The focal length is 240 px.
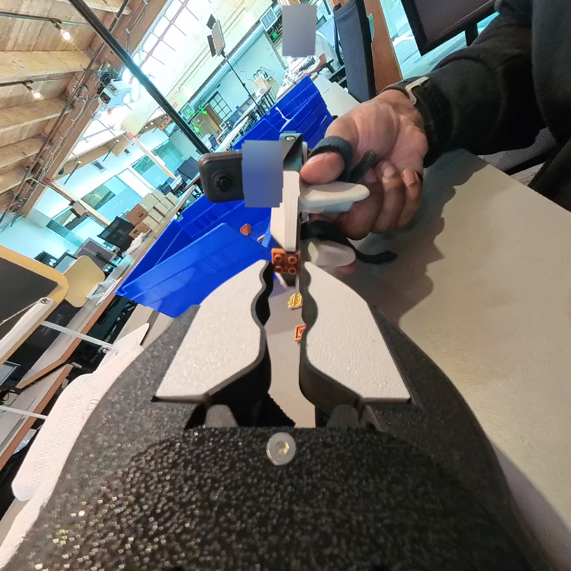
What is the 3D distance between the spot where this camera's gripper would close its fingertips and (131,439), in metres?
0.106

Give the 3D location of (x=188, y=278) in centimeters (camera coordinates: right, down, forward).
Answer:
(-13.3, -1.0, 33.0)

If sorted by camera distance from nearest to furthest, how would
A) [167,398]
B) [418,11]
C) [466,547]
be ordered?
[466,547] < [167,398] < [418,11]

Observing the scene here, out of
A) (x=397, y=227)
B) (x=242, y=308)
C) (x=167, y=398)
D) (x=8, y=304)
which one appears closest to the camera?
(x=167, y=398)

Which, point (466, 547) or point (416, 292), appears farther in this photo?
point (416, 292)

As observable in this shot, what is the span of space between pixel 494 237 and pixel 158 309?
1.496 ft

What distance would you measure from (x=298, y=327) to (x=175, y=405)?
0.577 feet

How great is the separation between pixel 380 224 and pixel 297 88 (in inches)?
32.26

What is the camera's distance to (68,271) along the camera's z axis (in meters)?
1.602

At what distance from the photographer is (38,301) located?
0.450 meters

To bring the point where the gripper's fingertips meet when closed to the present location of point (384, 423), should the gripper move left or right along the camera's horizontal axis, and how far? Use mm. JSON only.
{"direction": "right", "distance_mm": 24}

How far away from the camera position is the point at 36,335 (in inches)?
74.57

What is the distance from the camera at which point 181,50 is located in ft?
16.326

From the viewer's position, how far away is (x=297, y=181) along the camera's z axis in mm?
141

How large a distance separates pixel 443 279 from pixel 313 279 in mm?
121

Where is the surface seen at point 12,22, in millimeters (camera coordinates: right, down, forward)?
(-3641, -3502, 3193)

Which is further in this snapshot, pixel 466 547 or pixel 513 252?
pixel 513 252

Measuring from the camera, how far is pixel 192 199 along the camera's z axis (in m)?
3.020

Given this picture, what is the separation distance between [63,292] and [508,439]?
0.677 metres

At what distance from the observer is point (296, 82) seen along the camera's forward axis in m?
3.299

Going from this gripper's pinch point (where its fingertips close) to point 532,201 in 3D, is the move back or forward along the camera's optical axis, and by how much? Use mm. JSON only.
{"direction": "forward", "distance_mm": 27}

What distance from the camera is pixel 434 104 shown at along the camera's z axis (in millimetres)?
197

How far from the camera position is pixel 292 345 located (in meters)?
0.226

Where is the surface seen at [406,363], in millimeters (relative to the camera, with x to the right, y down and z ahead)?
(36, 23, 71)

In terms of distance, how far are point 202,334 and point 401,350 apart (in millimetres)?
65

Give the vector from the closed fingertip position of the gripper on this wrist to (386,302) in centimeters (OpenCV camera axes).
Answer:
(8.2, 2.5, 4.9)
